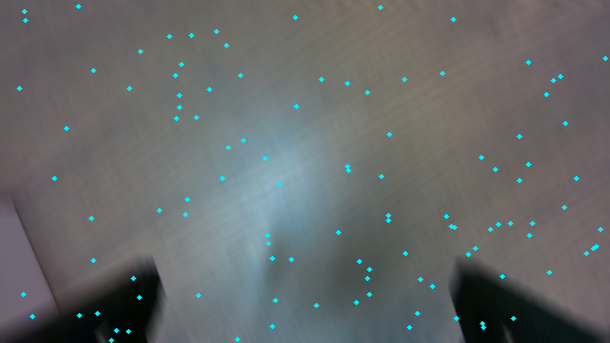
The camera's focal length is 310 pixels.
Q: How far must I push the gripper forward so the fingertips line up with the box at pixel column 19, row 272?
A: 116 mm
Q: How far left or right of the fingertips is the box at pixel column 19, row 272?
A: Left 227 mm
